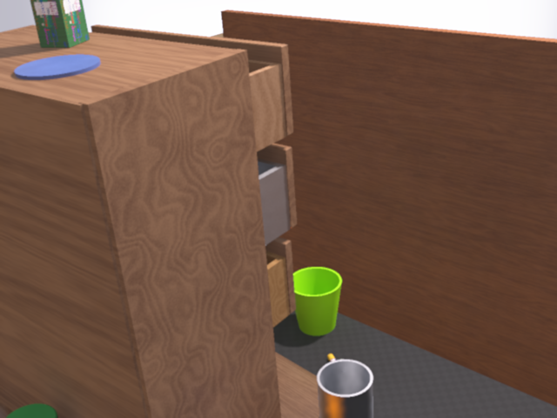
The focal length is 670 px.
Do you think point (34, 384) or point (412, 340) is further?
point (412, 340)

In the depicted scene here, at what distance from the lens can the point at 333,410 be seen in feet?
2.789

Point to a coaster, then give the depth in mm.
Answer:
(57, 67), 692 mm

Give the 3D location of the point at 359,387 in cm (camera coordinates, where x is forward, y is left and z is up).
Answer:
(90.7, -10.8, -24.1)

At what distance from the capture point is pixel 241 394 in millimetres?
854

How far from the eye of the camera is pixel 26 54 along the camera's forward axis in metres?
0.780

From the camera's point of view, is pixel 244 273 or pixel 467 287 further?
pixel 467 287

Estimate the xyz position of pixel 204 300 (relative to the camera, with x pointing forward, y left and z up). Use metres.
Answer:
(0.754, 0.083, -0.102)

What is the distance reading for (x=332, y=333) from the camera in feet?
3.687

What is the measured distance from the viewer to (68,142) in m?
0.613

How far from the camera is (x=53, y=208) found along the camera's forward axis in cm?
68.0

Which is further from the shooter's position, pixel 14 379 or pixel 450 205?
pixel 450 205

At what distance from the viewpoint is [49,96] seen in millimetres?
611

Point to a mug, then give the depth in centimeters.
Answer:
(345,383), 91.2 centimeters

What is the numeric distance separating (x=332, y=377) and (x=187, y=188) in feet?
1.192

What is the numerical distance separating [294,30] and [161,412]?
2.602 feet

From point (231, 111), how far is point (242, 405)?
15.04 inches

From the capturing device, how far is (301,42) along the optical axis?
1.277 m

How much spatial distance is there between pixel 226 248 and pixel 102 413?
0.826 feet
